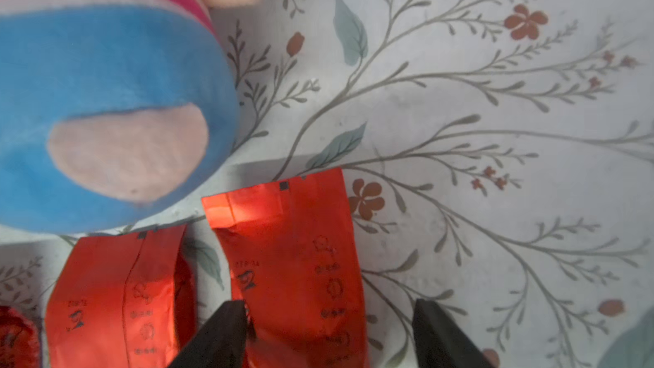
In order to align with the plush doll at column 85, row 67, should the arm translate left or right? -> left
Camera distance of the plush doll at column 85, row 67? -> approximately 6.0 centimetres
